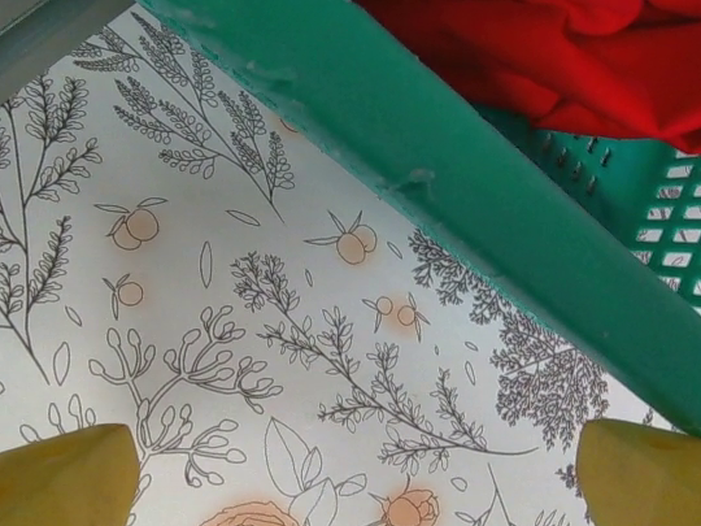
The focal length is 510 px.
### From where this photo was taken, how far away is the spot at pixel <68, 153>?
About 5.7 inches from the camera.

### Please determine how far apart the spot at pixel <299, 177> and the spot at pixel <44, 25> are.
3.4 inches

### Could you estimate how far the spot at pixel <299, 177> is from the camera?
Estimated at 6.6 inches.

### Estimate the distance from the camera to the spot at pixel <179, 40>.
I'd estimate 6.2 inches.

### If you measured from the camera, would the spot at pixel <44, 25> or the spot at pixel <451, 263> be closer?
The spot at pixel <44, 25> sits closer.

### Please tell me the depth of the spot at pixel <390, 243> as seen from the camera.
That's 6.9 inches.

